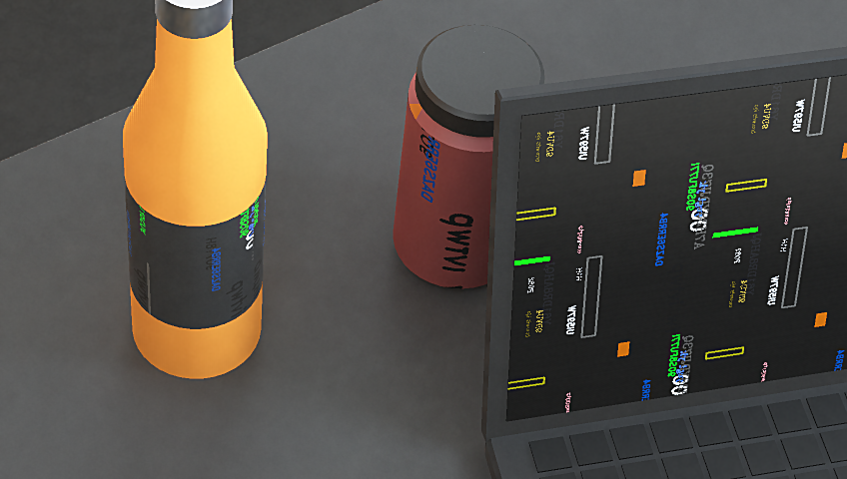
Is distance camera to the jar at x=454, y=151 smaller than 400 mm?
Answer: no
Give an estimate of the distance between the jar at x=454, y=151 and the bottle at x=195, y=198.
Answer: Roughly 126 mm in a straight line.
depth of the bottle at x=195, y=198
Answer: The bottle at x=195, y=198 sits about 886 mm away.
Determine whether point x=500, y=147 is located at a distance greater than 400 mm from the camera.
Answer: yes
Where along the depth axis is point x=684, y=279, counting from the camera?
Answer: Approximately 941 mm.
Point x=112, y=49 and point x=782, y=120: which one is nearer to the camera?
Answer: Point x=782, y=120 is the nearer one.
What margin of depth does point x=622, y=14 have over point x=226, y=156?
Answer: Roughly 275 mm farther from the camera.
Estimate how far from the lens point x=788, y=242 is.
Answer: About 942 mm.
